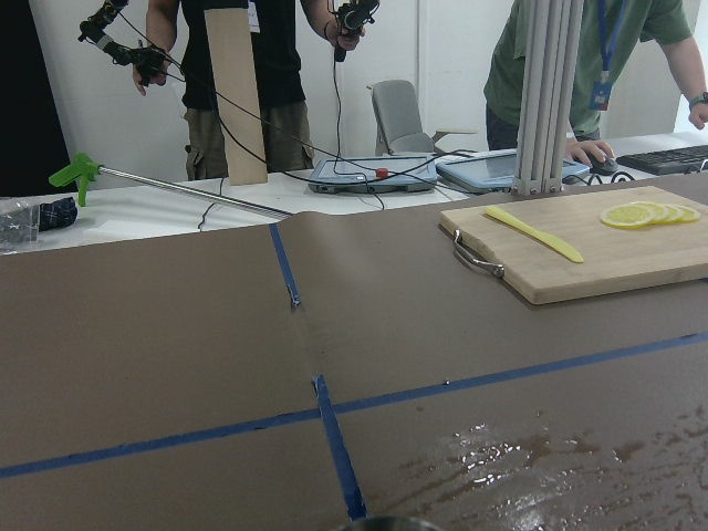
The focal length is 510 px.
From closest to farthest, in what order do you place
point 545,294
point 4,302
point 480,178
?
point 545,294
point 4,302
point 480,178

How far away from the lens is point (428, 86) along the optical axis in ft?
8.561

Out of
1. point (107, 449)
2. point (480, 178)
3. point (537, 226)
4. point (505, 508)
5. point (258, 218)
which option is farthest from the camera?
point (480, 178)

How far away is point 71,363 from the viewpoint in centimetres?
42.5

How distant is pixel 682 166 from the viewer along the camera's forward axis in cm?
121.1

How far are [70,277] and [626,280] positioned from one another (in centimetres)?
58.5

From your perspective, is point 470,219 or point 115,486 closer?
point 115,486

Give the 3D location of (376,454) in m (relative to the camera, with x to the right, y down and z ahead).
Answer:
(0.014, 0.116, 0.321)

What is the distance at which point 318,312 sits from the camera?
48.3cm

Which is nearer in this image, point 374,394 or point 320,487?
point 320,487

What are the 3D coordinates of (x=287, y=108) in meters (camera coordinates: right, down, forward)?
(-0.214, -0.508, 1.637)

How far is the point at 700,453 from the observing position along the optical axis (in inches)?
12.18

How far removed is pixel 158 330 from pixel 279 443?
0.636 ft

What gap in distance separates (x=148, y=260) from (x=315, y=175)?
66.4cm

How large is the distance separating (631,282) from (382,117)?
1.763 metres

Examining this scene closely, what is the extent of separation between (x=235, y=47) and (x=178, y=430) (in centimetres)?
102.4

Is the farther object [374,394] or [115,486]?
[374,394]

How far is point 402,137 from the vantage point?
2.279 m

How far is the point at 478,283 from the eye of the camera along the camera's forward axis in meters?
0.520

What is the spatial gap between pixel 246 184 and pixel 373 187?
33.4cm

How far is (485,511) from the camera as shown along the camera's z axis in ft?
0.919

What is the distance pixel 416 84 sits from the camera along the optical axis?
259.0 centimetres

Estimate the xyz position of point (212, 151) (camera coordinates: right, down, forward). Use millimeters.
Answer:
(-443, -368, 1613)
